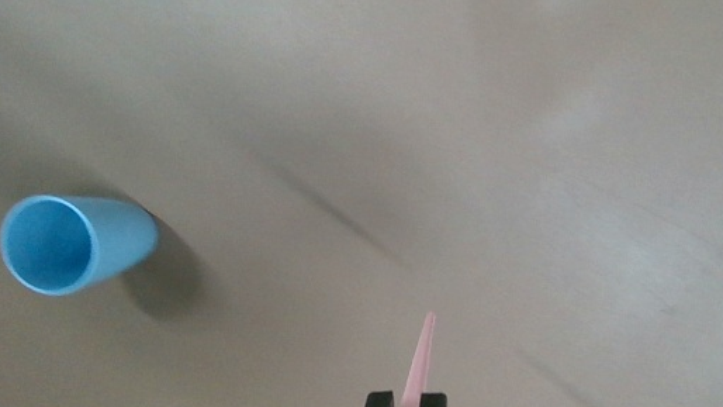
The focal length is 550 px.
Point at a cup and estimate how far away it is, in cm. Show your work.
Position in the image: (64, 244)
Edges: (78, 196), (78, 290)
Size in pixels = 290 - 196 = 94 px
True size ≈ 7.5 cm
Depth = focal length · true size / size in pixels = 550 · 7.5 / 94 = 43.9 cm
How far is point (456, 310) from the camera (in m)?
0.51
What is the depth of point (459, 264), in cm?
50.2
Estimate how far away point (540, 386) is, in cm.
50.6
